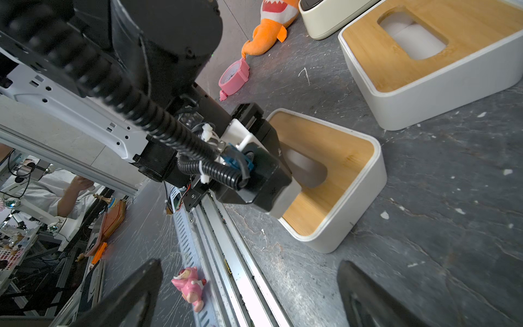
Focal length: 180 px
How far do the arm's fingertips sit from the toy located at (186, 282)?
About 0.242 meters.
